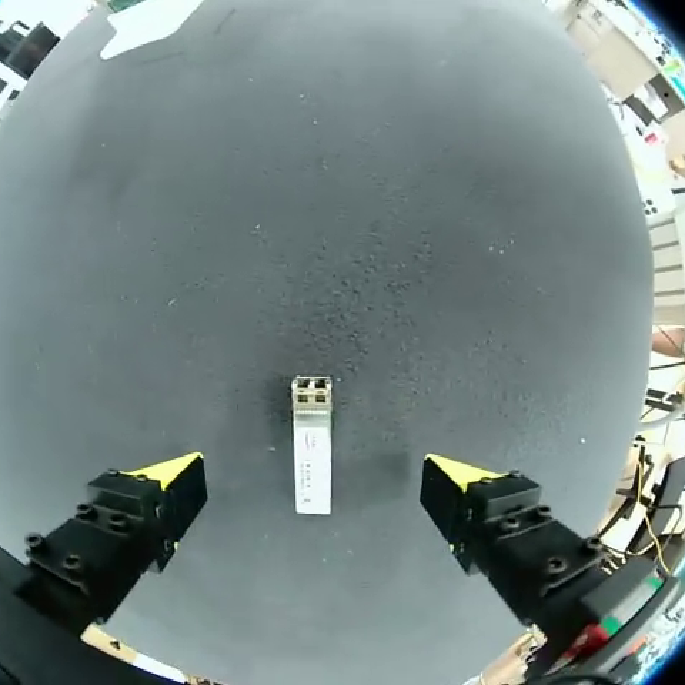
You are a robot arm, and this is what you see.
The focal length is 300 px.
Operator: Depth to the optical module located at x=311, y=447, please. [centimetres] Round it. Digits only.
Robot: 10
